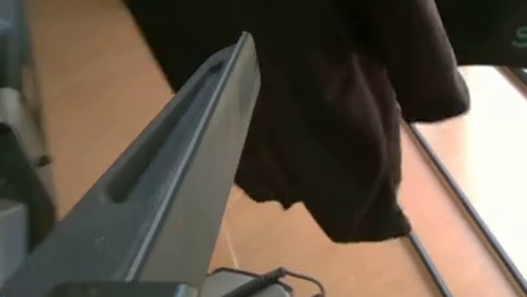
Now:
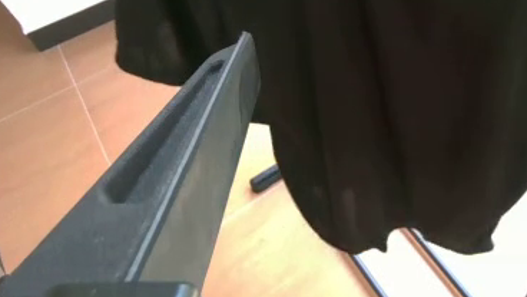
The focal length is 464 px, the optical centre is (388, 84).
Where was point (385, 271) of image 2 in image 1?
[427, 227]
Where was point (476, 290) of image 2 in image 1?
[518, 253]
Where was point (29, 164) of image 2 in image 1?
[116, 108]
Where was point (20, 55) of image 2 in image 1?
[113, 13]
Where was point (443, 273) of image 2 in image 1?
[485, 233]
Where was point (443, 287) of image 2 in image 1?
[484, 248]
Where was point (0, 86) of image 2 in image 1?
[97, 40]
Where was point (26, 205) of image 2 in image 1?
[112, 144]
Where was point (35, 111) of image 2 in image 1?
[123, 62]
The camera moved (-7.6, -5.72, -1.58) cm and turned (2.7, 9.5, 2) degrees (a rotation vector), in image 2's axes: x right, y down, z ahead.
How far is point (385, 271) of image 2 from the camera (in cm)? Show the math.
Same point in image 1: (427, 227)
Lens distortion: small
With the camera's turn undone = (427, 227) rotated by (-2.7, -9.5, -2) degrees = (355, 251)
Parallax in x = 355 - 385 = -30 px
Pixels from centre = 355 - 388 = -33 px
Depth = (focal length * move right - pixels from centre * move ahead) / parallax = (464 * (-7.6) - (-33) * (-1.58)) / (-30) = (-3526.4 - 52.14) / (-30) = -3578.54 / (-30) = 119.3 cm
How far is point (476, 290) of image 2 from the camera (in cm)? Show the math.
Same point in image 1: (518, 253)
Lens distortion: small
With the camera's turn undone = (518, 253) rotated by (-2.7, -9.5, -2) degrees = (446, 269)
Parallax in x = 446 - 476 = -30 px
Pixels from centre = 446 - 388 = 58 px
Depth = (focal length * move right - pixels from centre * move ahead) / parallax = (464 * (-7.6) - 58 * (-1.58)) / (-30) = (-3526.4 - (-91.64)) / (-30) = -3434.76 / (-30) = 114.5 cm
